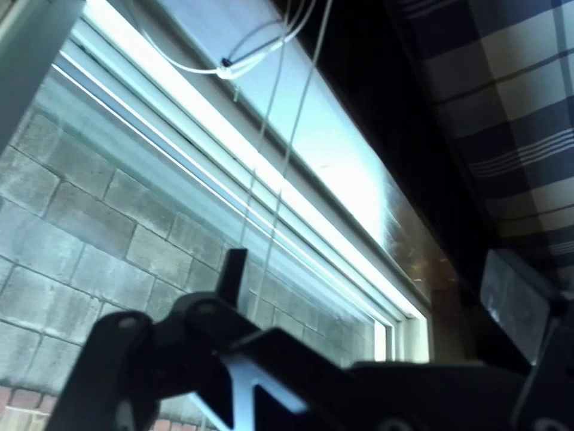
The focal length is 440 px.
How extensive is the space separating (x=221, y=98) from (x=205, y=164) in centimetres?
8.2

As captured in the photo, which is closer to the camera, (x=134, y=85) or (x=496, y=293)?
(x=496, y=293)

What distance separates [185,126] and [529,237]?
763mm

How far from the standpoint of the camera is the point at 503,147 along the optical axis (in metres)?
0.681

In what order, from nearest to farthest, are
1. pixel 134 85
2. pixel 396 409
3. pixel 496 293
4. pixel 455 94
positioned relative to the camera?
pixel 396 409, pixel 496 293, pixel 134 85, pixel 455 94

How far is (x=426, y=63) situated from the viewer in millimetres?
574

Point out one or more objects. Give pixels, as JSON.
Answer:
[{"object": "white cord", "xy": [286, 161]}]

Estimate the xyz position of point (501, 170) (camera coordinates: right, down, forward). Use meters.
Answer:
(0.352, -0.074, 0.726)

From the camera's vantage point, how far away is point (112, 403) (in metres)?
0.082

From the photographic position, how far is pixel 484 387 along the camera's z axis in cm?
8.9

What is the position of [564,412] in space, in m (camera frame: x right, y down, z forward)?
(0.045, 0.032, 0.072)

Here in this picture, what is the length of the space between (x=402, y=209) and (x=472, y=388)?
37.9 cm

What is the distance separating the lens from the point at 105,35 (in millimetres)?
354

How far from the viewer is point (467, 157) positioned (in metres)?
0.708

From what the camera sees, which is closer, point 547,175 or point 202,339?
point 202,339

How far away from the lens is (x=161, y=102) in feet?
1.315

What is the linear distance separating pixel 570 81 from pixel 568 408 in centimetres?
63.0

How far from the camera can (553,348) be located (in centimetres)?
9.2
